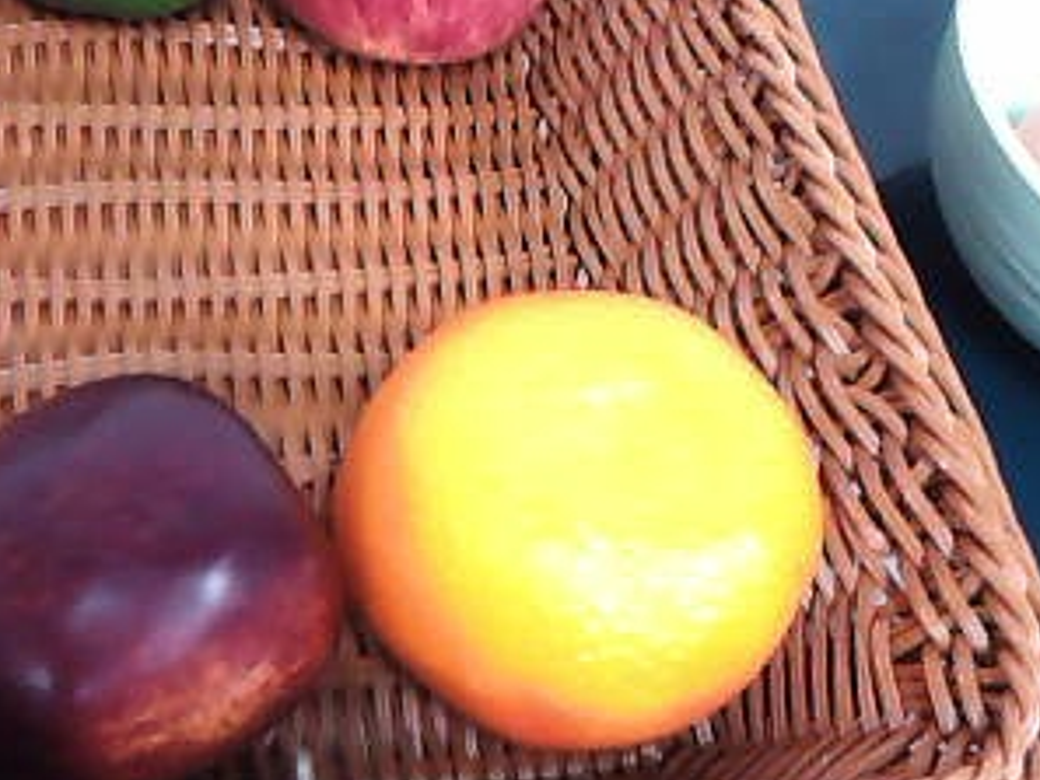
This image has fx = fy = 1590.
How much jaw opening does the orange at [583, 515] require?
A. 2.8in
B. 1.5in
A
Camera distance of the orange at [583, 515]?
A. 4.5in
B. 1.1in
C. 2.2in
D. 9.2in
D
